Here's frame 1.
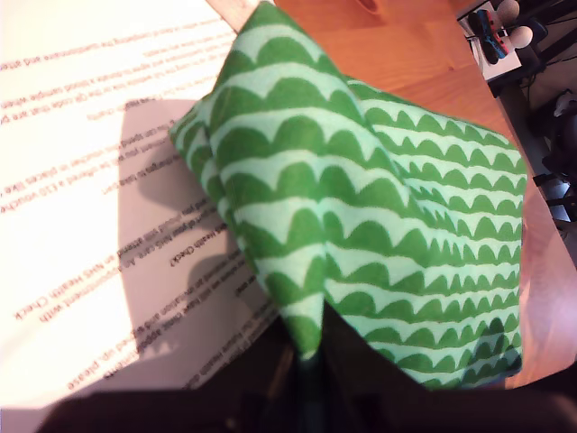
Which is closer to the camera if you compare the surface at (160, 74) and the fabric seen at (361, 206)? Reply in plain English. The fabric seen at (361, 206) is the nearer one.
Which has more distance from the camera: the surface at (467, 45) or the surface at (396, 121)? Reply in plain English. The surface at (467, 45) lies farther out.
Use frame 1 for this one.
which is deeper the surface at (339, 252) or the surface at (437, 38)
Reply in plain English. The surface at (437, 38).
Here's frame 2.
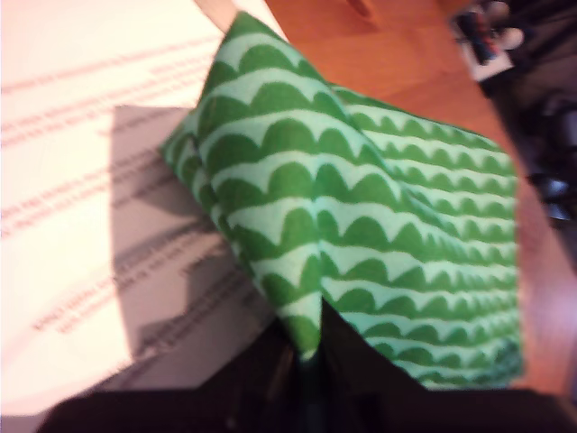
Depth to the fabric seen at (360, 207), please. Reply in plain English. 133 millimetres from the camera.
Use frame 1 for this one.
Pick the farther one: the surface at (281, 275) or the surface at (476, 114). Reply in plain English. The surface at (476, 114).
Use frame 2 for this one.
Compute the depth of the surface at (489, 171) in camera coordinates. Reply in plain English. The camera is 224 millimetres from the surface at (489, 171).
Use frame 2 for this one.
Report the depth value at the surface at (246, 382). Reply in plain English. Depth: 82 millimetres.
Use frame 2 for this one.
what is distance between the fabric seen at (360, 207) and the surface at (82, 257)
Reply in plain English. roughly 95 millimetres
